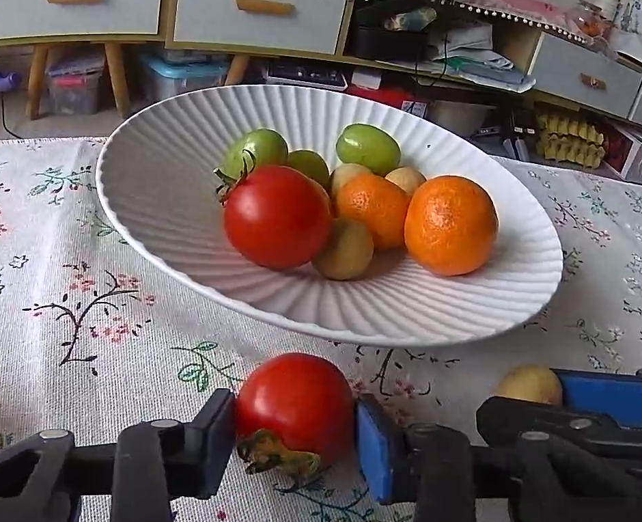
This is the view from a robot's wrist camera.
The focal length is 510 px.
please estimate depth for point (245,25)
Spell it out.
Ninety-four centimetres
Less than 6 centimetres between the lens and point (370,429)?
No
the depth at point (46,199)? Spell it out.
Twenty-two centimetres
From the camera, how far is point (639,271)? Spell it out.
Thirty centimetres
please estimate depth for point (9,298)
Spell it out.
Seventeen centimetres
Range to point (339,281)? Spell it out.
Twenty centimetres
